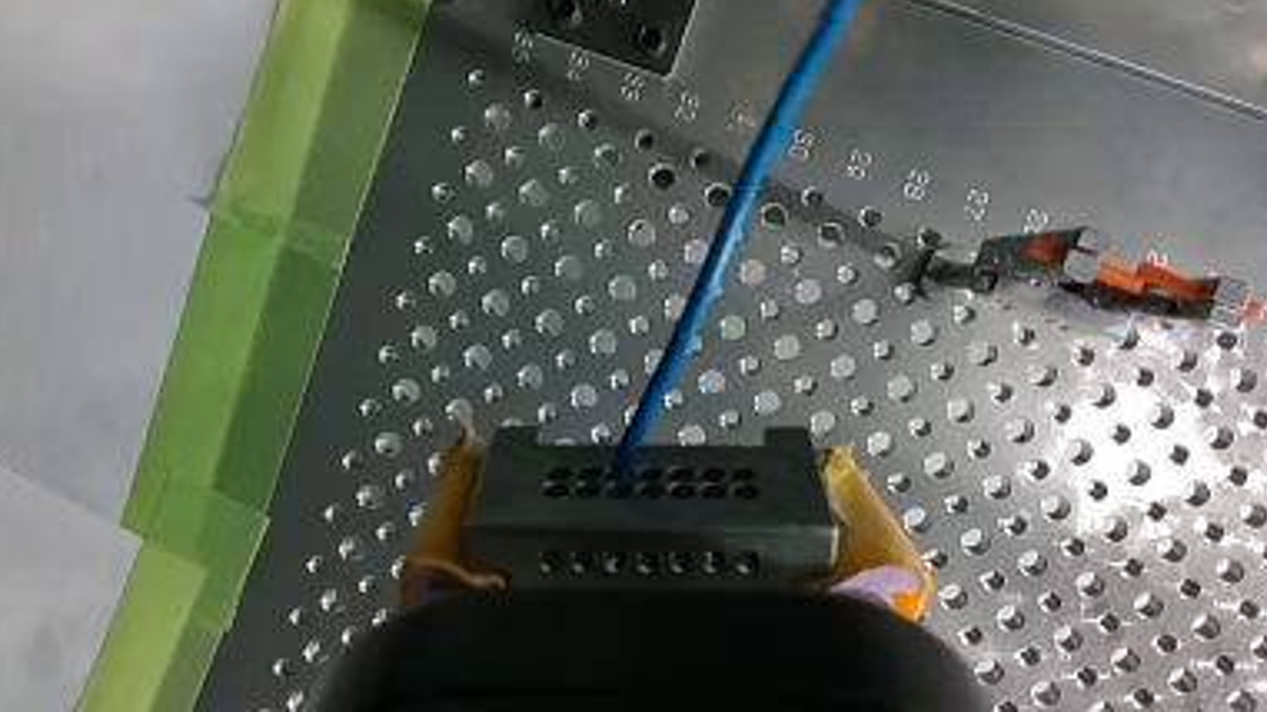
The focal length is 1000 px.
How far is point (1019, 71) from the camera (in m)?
0.325
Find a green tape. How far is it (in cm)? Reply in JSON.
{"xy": [350, 18], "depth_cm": 34.3}
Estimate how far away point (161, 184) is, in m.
0.355
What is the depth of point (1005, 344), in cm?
33.2
